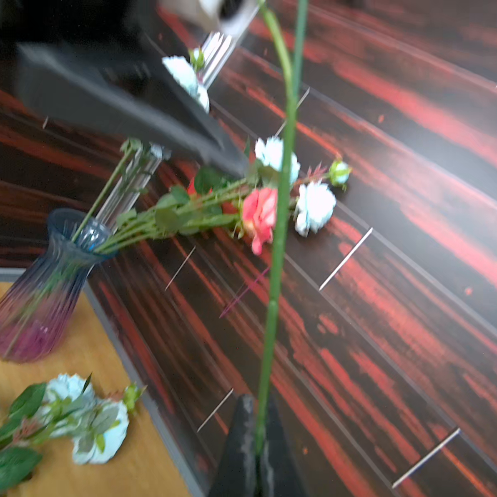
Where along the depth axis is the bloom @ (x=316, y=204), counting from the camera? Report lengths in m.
About 0.383 m from the camera.

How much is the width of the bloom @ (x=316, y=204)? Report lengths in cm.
I'd put it at 5.0 cm.

